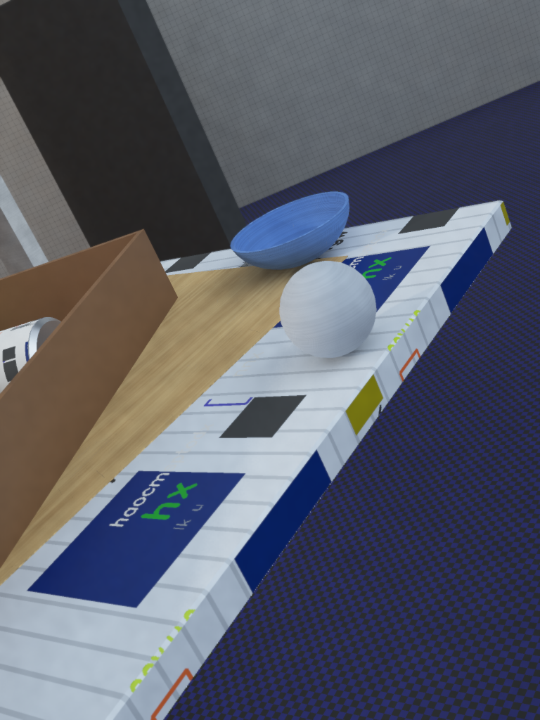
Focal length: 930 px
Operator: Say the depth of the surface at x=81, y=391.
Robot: That's 0.713 metres.
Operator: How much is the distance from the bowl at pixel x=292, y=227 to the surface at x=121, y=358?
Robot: Best guess: 0.227 metres.
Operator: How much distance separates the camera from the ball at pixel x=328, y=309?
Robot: The camera is 0.609 metres from the ball at pixel x=328, y=309.
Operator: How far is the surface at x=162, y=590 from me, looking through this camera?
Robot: It's about 0.494 metres away.
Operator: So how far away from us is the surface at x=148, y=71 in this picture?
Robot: 2.637 metres or so.
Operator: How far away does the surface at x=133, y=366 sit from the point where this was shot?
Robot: Estimated at 0.792 metres.
